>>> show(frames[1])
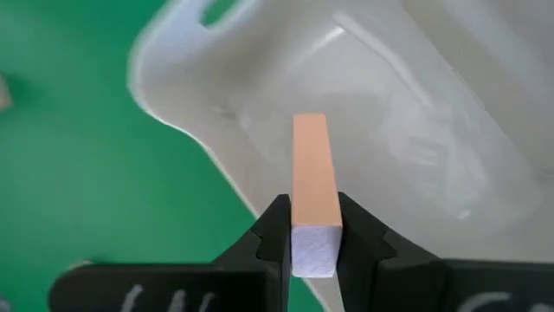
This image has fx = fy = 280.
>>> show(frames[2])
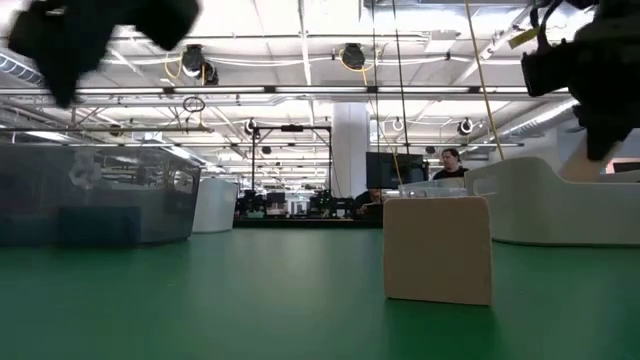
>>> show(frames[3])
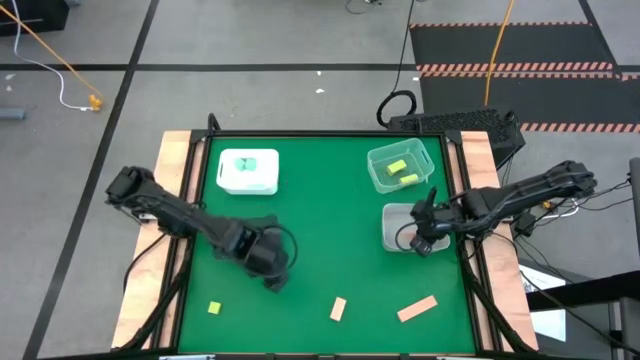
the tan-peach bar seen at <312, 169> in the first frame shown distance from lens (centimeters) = 10
